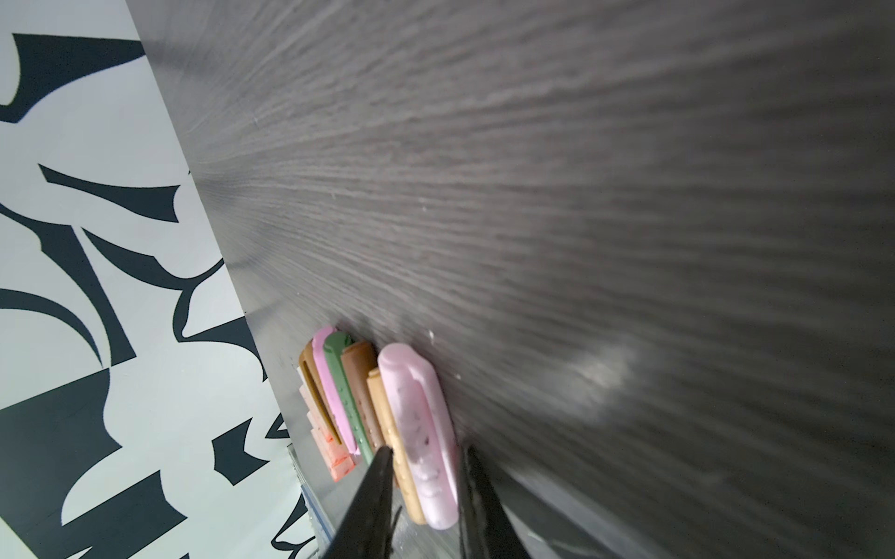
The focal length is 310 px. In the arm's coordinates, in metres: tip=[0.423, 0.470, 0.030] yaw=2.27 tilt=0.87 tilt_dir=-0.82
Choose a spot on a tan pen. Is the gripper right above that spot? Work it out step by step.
Tan pen: pixel (374, 383)
Where the gripper would land: (434, 460)
Offset right in the picture ≈ -0.025 m
Offset up in the picture ≈ 0.013 m
Picture right, in the arm's axes = (cos(yaw), sin(yaw)) = (cos(2.27), sin(2.27)) = (-0.644, 0.765)
Picture up, in the arm's axes = (-sin(yaw), cos(yaw)) = (-0.765, -0.644)
Move = offset right × picture right + offset up × picture up = -0.025 × (-0.644, 0.765) + 0.013 × (-0.765, -0.644) = (0.006, -0.027) m
Target = tip + move = (0.423, 0.470) + (0.006, -0.027) = (0.429, 0.443) m
Length of the move = √(0.006² + (-0.027)²) = 0.028 m
Lined up (within 0.02 m)? 0.028 ≥ 0.02, so no
